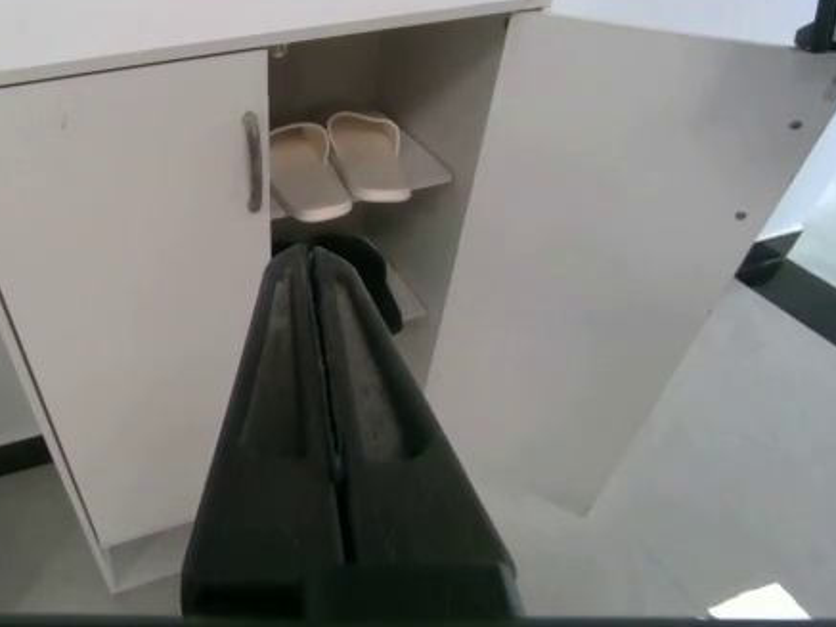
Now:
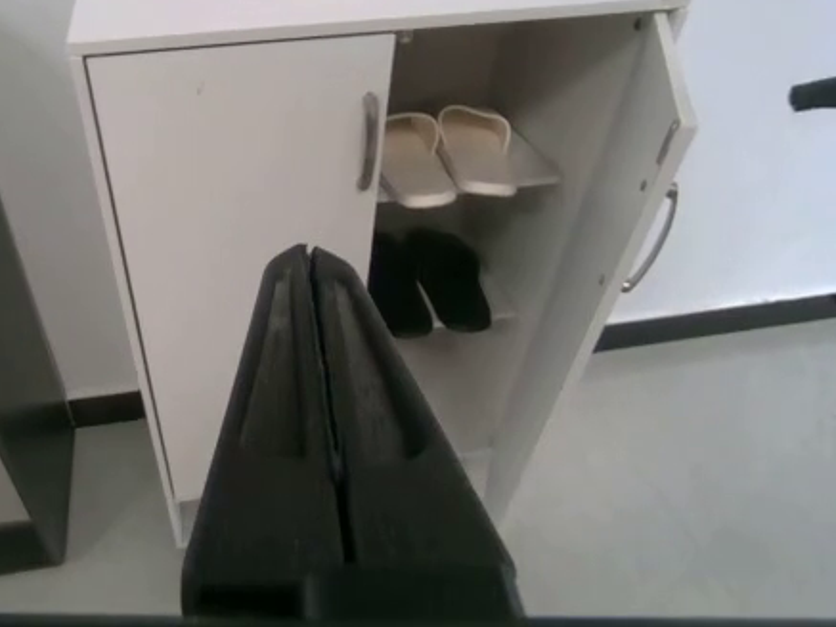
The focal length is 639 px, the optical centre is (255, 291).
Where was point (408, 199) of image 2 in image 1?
[303, 214]
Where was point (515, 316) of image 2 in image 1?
[425, 315]
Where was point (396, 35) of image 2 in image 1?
[269, 51]
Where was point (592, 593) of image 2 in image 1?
[525, 573]
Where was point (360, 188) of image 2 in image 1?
[250, 209]
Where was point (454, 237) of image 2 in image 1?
[359, 242]
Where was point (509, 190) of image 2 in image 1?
[404, 194]
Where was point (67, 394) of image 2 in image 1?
out of view
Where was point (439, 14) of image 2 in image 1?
[308, 27]
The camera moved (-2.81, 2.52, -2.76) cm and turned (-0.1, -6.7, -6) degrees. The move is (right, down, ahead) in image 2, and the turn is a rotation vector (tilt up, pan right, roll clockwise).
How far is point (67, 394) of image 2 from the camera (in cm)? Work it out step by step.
Match in image 1: out of view, so can't triangulate
Depth ~ 111.5 cm
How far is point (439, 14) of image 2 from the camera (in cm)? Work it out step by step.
Match in image 1: (308, 27)
Lens distortion: small
Corrected for the turn = (308, 27) rotated by (0.1, 6.7, 6) degrees = (412, 32)
Parallax in x = 412 - 439 = -27 px
Pixels from centre = 412 - 255 = 157 px
Depth = (focal length * move right - pixels from centre * move ahead) / parallax = (639 * (-2.81) - 157 * (-2.76)) / (-27) = (-1795.59 - (-433.32)) / (-27) = -1362.27 / (-27) = 50.5 cm
